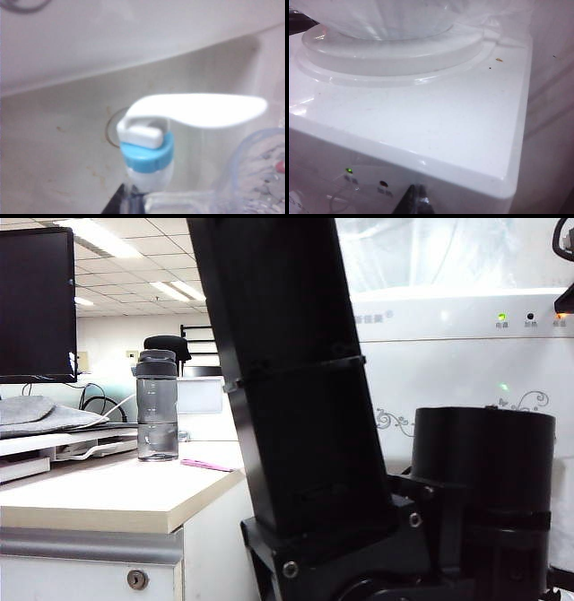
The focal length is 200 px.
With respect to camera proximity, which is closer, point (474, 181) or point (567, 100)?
point (474, 181)

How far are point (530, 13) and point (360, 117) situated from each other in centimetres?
29.5

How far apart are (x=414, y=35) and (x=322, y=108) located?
9.3 centimetres

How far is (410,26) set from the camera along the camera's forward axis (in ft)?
0.521

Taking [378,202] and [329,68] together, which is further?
[329,68]

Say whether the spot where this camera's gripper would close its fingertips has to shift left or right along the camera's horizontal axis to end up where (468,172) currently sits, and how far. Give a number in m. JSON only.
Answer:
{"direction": "right", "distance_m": 0.025}

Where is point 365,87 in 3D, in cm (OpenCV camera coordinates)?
(-5.2, -1.4, 15.3)

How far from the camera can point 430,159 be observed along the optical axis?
0.325 feet

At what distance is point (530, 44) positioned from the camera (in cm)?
25.2

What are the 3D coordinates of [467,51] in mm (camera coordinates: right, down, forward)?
(30, -50, 186)

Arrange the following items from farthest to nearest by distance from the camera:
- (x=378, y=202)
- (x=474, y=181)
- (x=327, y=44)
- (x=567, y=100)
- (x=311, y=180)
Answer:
(x=567, y=100) → (x=327, y=44) → (x=311, y=180) → (x=378, y=202) → (x=474, y=181)

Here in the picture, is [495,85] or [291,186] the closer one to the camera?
[495,85]

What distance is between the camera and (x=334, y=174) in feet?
0.430

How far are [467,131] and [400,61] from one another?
0.081 meters

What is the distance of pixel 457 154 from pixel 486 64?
4.49 inches

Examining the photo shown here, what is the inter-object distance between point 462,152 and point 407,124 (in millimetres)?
37

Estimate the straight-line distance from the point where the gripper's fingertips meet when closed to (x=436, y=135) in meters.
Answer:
0.028

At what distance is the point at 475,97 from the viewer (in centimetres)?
14.2

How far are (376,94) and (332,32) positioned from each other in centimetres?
10.2

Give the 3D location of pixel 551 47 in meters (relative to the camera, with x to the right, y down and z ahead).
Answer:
(0.182, -0.091, 0.313)

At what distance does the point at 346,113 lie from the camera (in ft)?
0.422

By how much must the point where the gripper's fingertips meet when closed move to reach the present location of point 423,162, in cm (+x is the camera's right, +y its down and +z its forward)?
(0.4, -1.0, 0.3)

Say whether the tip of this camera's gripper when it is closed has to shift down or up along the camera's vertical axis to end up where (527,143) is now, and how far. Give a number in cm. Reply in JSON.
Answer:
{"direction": "down", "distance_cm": 4.0}

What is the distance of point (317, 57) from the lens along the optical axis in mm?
174

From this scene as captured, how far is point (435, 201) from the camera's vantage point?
4.10 inches

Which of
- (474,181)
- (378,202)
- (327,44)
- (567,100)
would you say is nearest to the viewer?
(474,181)

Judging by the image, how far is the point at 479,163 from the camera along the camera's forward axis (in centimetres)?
9.5
